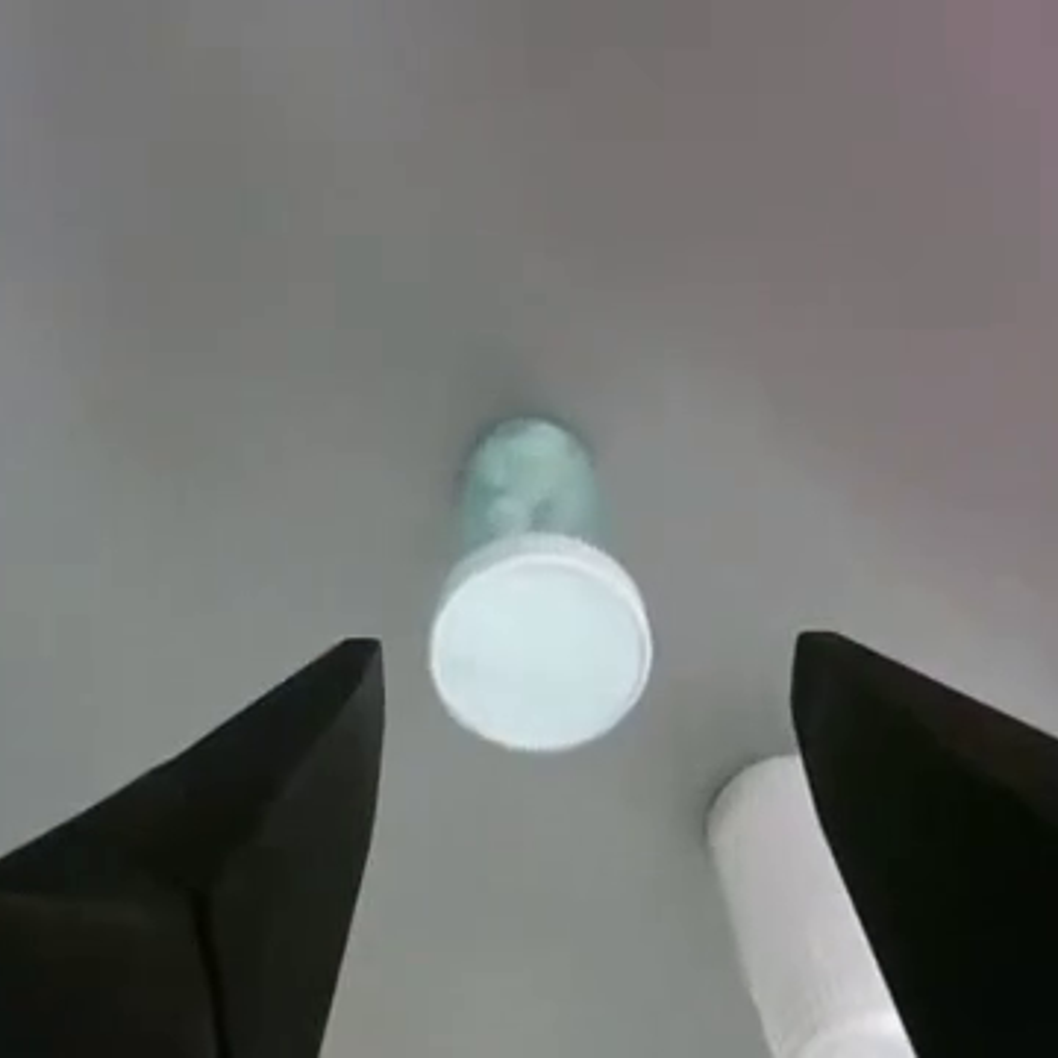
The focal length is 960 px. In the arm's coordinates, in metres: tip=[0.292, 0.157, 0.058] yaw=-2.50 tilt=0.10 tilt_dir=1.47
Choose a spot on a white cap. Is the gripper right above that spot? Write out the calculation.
White cap: at (539, 639)
Going straight down, the gripper lands at: (611, 682)
Gap right in the picture ≈ -0.008 m
Gap up in the picture ≈ 0.009 m
Picture right, in the arm's axes = (cos(yaw), sin(yaw)) = (cos(-2.50), sin(-2.50)) = (-0.801, -0.598)
Picture up, in the arm's axes = (-sin(yaw), cos(yaw)) = (0.598, -0.801)
Move = gap right × picture right + gap up × picture up = -0.008 × (-0.801, -0.598) + 0.009 × (0.598, -0.801) = (0.012, -0.002) m
Goal = tip + move = (0.292, 0.157) + (0.012, -0.002) = (0.304, 0.155) m
Length of the move = √(0.012² + (-0.002)²) = 0.012 m
Lined up (within 0.02 m)? 0.012 < 0.02, so yes
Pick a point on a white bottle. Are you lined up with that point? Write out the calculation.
White bottle: at (789, 886)
Going straight down, the gripper lands at: (611, 682)
Gap right in the picture ≈ 0.035 m
Gap up in the picture ≈ -0.066 m
Picture right, in the arm's axes = (cos(yaw), sin(yaw)) = (cos(-2.50), sin(-2.50)) = (-0.801, -0.598)
Picture up, in the arm's axes = (-sin(yaw), cos(yaw)) = (0.598, -0.801)
Move = gap right × picture right + gap up × picture up = 0.035 × (-0.801, -0.598) + (-0.066) × (0.598, -0.801) = (-0.068, 0.032) m
Goal = tip + move = (0.292, 0.157) + (-0.068, 0.032) = (0.224, 0.189) m
Length of the move = √((-0.068)² + 0.032²) = 0.075 m
Lined up (within 0.02 m)? 0.075 ≥ 0.02, so no
